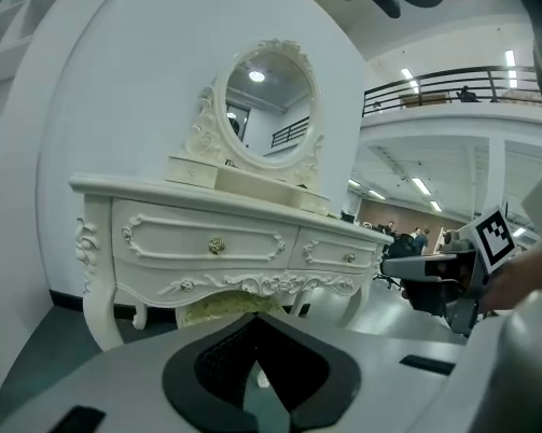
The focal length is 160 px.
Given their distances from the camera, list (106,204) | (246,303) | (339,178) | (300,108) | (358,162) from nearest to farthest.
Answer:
(106,204) → (246,303) → (300,108) → (339,178) → (358,162)

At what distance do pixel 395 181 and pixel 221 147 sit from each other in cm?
513.0

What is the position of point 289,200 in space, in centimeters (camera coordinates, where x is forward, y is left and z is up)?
(73.6, -8.2, 7.1)

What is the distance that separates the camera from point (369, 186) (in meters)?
4.799

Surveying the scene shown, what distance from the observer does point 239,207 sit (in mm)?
294

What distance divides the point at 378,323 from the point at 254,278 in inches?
75.31

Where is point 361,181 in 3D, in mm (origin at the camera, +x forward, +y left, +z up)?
(4719, -2745, 1098)

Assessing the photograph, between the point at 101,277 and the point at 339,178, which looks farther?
the point at 339,178

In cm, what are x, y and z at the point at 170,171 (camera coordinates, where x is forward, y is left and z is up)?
(46.9, 32.1, 15.4)

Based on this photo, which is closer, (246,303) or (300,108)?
(246,303)

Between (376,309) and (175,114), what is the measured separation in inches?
101.26

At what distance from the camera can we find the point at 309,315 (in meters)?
1.139

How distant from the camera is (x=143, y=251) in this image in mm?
225

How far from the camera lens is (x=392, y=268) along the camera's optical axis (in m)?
0.187

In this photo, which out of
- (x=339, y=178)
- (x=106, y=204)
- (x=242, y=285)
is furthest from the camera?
(x=339, y=178)

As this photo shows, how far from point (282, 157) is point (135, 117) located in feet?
2.148

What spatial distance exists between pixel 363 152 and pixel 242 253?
407.9 centimetres

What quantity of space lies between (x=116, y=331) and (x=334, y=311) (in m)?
1.520

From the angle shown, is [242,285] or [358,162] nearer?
[242,285]

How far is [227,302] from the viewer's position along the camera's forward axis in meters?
0.449

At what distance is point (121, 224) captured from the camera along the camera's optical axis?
0.209 m

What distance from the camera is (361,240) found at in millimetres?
486

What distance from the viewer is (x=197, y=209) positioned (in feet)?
0.852
